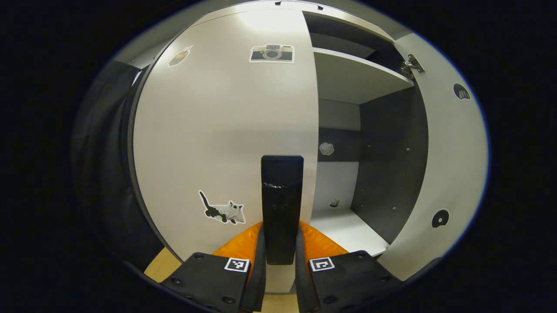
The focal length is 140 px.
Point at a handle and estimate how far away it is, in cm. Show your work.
Position in the image: (282, 208)
Endpoints: (262, 210), (300, 210)
Apparent span = 300 - 262 = 38 px
Actual span ≈ 2.9 cm
Depth = focal length × actual span / apparent span = 140 × 2.9 / 38 = 10.7 cm
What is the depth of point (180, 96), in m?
0.12
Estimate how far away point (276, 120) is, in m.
0.13
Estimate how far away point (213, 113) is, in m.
0.12
